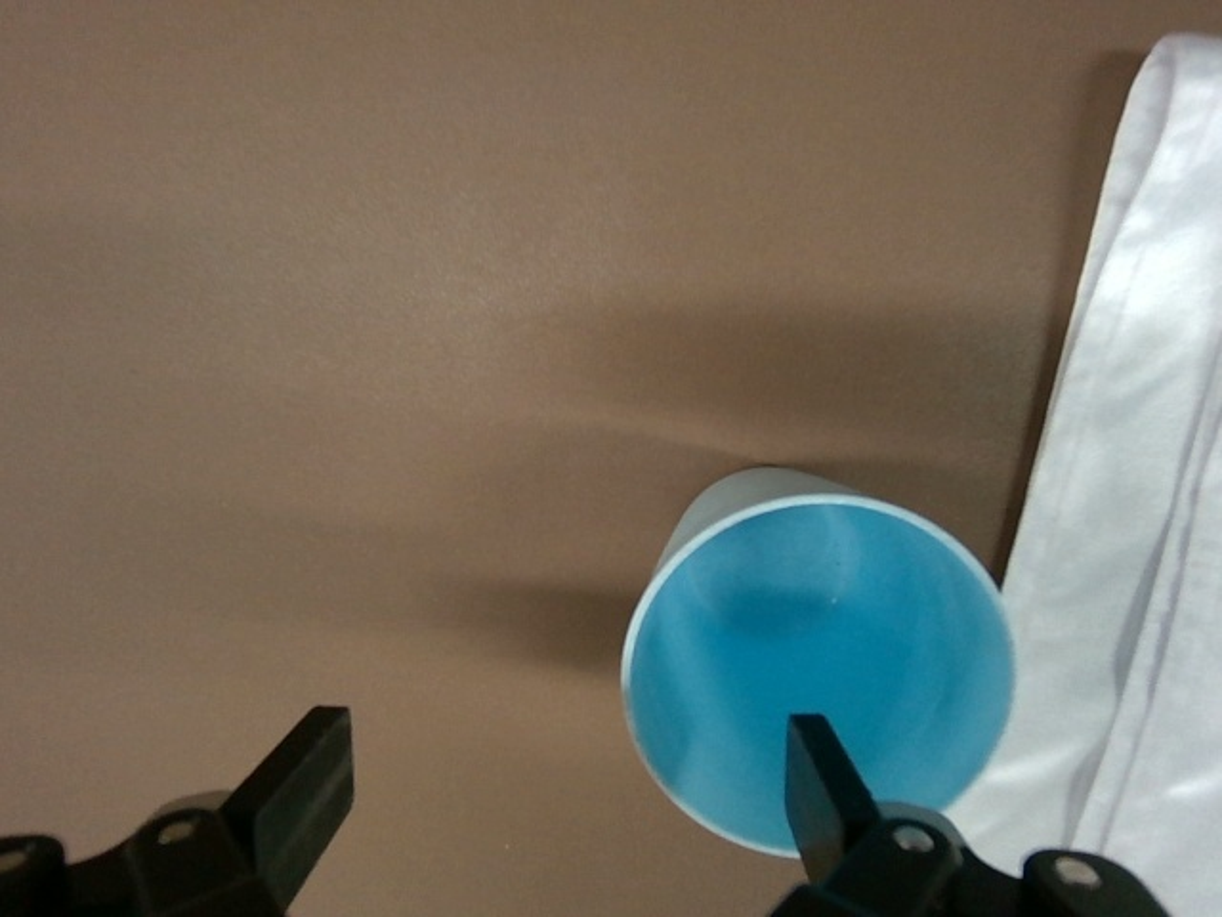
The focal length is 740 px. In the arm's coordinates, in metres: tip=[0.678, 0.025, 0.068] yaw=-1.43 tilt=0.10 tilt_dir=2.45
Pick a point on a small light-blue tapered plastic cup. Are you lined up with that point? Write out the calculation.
Small light-blue tapered plastic cup: at (799, 597)
Going straight down, the gripper lands at: (600, 631)
Gap right in the image ≈ 0.061 m
Gap up in the image ≈ 0.012 m
Image right, in the arm's axes = (cos(yaw), sin(yaw)) = (cos(-1.43), sin(-1.43)) = (0.140, -0.990)
Image up, in the arm's axes = (-sin(yaw), cos(yaw)) = (0.990, 0.140)
Move = gap right · image right + gap up · image up = 0.061 · (0.140, -0.990) + 0.012 · (0.990, 0.140) = (0.020, -0.059) m
New position = tip + move = (0.678, 0.025) + (0.020, -0.059) = (0.698, -0.034) m
Length of the move = √(0.020² + (-0.059)²) = 0.062 m
Lined up (within 0.02 m)? 0.062 ≥ 0.02, so no
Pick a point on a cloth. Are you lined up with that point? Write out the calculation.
Cloth: at (1104, 765)
Going straight down, the gripper lands at: (600, 631)
Gap right in the image ≈ 0.155 m
Gap up in the image ≈ -0.042 m
Image right, in the arm's axes = (cos(yaw), sin(yaw)) = (cos(-1.43), sin(-1.43)) = (0.140, -0.990)
Image up, in the arm's axes = (-sin(yaw), cos(yaw)) = (0.990, 0.140)
Move = gap right · image right + gap up · image up = 0.155 · (0.140, -0.990) + (-0.042) · (0.990, 0.140) = (-0.020, -0.159) m
New position = tip + move = (0.678, 0.025) + (-0.020, -0.159) = (0.658, -0.134) m
Length of the move = √((-0.020)² + (-0.159)²) = 0.160 m
Lined up (within 0.02 m)? 0.160 ≥ 0.02, so no
